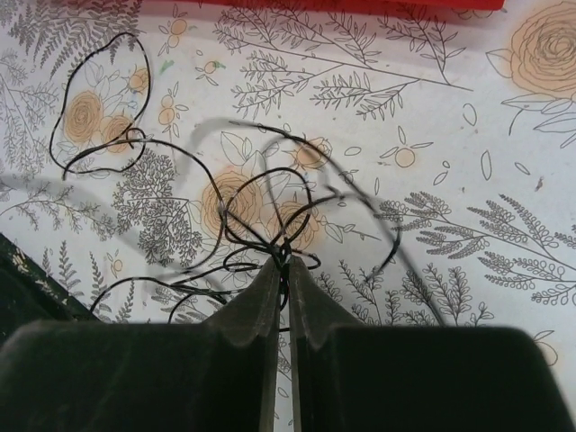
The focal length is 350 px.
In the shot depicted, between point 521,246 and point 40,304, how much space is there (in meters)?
0.312

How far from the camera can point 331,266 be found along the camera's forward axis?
175 millimetres

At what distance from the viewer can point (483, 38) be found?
0.523 ft

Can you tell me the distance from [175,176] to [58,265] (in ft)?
0.384

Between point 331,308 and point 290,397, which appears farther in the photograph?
point 290,397

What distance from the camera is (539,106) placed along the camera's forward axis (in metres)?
0.148

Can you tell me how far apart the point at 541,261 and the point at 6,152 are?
37.4 centimetres

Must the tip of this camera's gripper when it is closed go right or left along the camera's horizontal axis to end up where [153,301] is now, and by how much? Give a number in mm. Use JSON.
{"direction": "left", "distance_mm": 81}

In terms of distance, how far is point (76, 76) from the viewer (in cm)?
26.5

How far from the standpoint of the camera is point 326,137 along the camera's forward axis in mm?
184

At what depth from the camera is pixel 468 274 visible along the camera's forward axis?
0.152 m

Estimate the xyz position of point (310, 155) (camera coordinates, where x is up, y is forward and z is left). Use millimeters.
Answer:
(34, 186, -12)

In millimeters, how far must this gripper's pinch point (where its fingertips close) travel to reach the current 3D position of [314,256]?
33

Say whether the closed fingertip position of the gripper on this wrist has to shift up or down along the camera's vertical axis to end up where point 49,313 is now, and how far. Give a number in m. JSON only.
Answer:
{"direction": "down", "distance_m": 0.050}

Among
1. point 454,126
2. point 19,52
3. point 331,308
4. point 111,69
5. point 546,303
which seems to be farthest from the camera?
point 19,52

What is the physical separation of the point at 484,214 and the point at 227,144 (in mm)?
139

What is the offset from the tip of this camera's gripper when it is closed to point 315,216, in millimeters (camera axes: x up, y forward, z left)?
(21, 32, -15)

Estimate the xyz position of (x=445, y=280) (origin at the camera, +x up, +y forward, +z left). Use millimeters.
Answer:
(-27, 155, -69)

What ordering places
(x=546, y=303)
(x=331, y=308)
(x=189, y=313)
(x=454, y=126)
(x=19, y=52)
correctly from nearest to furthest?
(x=331, y=308)
(x=546, y=303)
(x=454, y=126)
(x=189, y=313)
(x=19, y=52)

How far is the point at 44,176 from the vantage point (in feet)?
0.877

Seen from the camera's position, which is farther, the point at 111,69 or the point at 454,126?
the point at 111,69

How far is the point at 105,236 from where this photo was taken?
23.6 centimetres

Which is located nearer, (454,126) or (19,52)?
(454,126)

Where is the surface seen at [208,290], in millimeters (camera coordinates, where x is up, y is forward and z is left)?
(-40, 201, 46)

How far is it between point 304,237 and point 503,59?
121 millimetres

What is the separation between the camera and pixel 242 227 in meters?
0.197

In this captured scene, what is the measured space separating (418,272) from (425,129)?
0.067 meters
